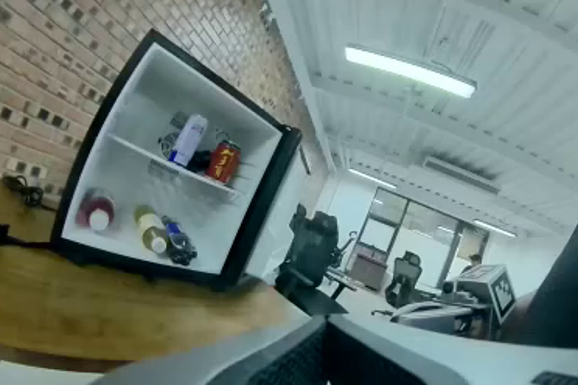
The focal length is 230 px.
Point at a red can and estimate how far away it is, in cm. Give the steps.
Position in the image: (224, 162)
Opposite edges: (214, 179), (232, 143)
Size in the image = √((232 - 214)² + (179 - 143)²) = 40 px
Actual size ≈ 11.4 cm
Distance = focal length × actual size / size in the image = 230 × 11.4 / 40 = 65.5 cm
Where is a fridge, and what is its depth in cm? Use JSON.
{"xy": [126, 174], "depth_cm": 56.6}
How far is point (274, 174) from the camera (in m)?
0.65
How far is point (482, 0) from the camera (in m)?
1.21
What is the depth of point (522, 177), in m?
3.26
